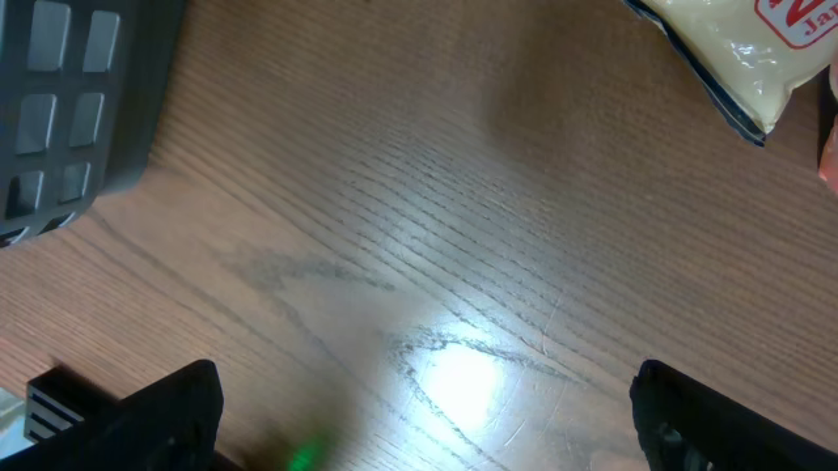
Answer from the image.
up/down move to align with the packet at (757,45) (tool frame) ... 6.8 cm up
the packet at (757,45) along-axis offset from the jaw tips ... 7.4 cm
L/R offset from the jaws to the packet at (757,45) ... 10.5 cm to the right
